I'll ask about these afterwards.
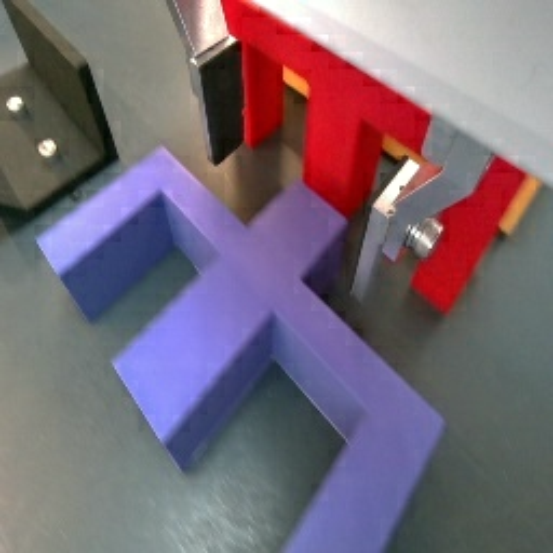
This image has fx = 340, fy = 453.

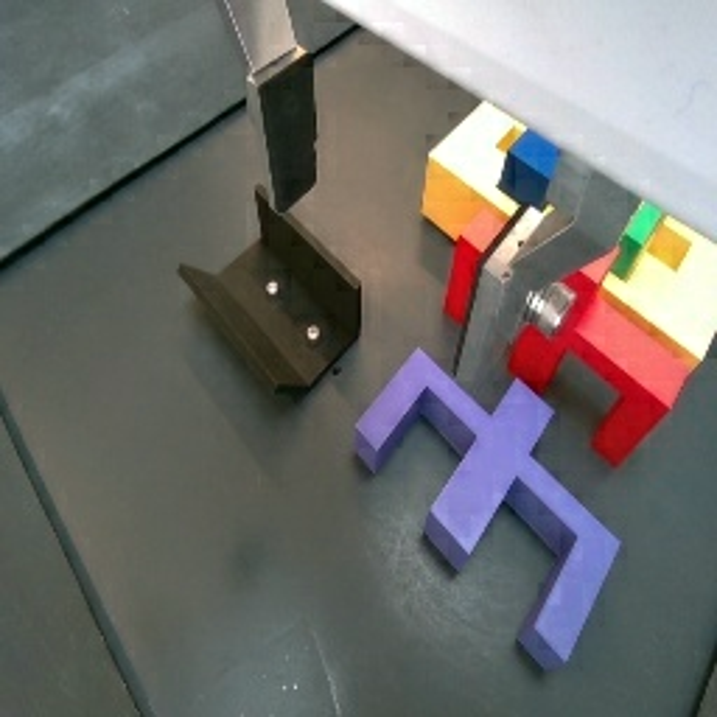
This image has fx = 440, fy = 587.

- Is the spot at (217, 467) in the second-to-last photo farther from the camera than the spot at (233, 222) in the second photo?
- No.
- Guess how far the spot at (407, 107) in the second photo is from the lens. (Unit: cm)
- 49.7 cm.
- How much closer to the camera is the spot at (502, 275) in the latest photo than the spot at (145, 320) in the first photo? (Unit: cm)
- 5.9 cm.
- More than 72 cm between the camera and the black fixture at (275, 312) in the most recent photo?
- No.
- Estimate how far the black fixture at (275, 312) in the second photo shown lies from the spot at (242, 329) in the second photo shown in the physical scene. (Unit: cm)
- 4.2 cm.
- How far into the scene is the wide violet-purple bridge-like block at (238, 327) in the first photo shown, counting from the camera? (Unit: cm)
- 12.5 cm.
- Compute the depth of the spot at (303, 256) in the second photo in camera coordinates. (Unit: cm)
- 35.3 cm.
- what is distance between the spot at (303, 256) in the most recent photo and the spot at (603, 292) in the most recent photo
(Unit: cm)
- 22.6 cm.
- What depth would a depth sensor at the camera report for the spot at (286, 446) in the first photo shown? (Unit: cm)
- 13.5 cm.
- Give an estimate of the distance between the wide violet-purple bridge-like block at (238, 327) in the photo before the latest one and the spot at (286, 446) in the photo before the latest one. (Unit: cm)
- 4.2 cm.
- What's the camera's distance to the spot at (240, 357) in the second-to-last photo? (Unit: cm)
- 12.4 cm.
